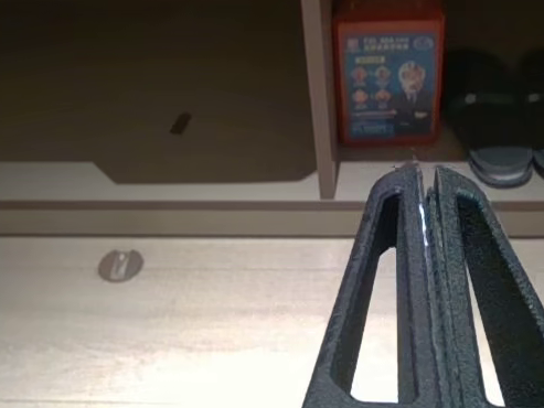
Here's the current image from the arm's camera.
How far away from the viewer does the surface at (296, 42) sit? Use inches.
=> 46.2 in from the camera.
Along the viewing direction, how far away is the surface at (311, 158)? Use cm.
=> The depth is 98.7 cm.
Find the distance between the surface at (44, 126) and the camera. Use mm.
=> I'd estimate 1100 mm.
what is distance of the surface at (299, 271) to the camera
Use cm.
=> Somewhere near 94.8 cm.
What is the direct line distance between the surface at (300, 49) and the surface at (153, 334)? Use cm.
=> approx 51.9 cm
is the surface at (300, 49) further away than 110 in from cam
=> no
